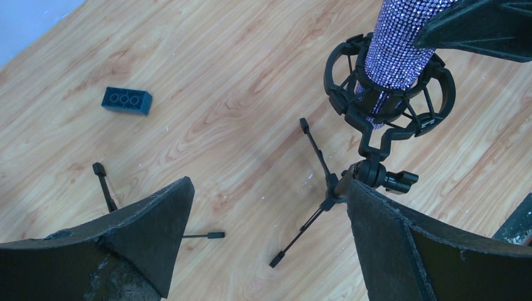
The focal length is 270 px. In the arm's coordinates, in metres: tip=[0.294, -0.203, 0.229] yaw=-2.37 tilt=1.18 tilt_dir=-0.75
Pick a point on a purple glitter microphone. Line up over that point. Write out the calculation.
Purple glitter microphone: at (396, 61)
Where the gripper would land: (287, 213)
Error right in the picture ≈ 0.078 m
Error up in the picture ≈ 0.076 m
Picture right, in the arm's axes = (cos(yaw), sin(yaw)) = (cos(-2.37), sin(-2.37)) = (-0.717, -0.697)
Picture up, in the arm's axes = (-sin(yaw), cos(yaw)) = (0.697, -0.717)
Move = error right * picture right + error up * picture up = 0.078 * (-0.717, -0.697) + 0.076 * (0.697, -0.717) = (-0.003, -0.109) m
Goal = tip + move = (0.294, -0.203) + (-0.003, -0.109) = (0.291, -0.312) m
Length of the move = sqrt((-0.003)^2 + (-0.109)^2) = 0.109 m
Lined up to begin with (within 0.02 m)? 0.109 >= 0.02, so no
